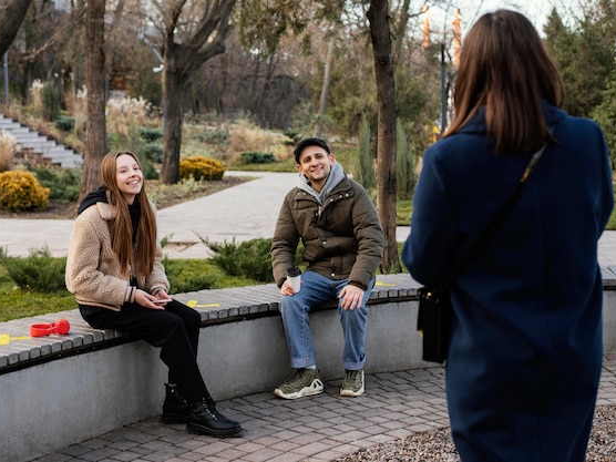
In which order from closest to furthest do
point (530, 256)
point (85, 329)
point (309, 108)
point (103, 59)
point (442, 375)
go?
1. point (530, 256)
2. point (85, 329)
3. point (442, 375)
4. point (103, 59)
5. point (309, 108)

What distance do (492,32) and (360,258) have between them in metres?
3.15

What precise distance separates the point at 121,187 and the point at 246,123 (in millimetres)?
34239

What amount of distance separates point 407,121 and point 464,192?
2771 cm

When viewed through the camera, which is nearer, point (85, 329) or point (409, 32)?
point (85, 329)

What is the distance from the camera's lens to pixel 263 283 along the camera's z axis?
27.1 ft

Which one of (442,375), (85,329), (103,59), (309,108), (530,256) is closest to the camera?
(530,256)

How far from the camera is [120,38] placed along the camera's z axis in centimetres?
4525

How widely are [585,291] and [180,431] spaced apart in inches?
116

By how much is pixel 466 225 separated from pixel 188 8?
42340mm

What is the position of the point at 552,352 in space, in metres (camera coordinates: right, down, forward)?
(0.59, 0.30, 2.32)

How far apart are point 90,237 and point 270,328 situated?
1.34 meters

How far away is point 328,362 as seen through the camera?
19.2ft

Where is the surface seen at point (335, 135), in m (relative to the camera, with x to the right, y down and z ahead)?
(1.21, -4.24, 42.51)

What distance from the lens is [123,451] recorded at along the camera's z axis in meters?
4.56

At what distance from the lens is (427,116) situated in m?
31.2

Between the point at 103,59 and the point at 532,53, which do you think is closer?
the point at 532,53

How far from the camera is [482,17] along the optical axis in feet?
7.93

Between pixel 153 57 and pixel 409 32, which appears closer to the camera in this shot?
pixel 409 32

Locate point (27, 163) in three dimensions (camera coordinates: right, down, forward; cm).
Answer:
(-724, -174, 2456)

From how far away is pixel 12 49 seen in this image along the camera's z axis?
4303cm

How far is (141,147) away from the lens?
2196 cm

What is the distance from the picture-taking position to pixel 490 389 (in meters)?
2.35
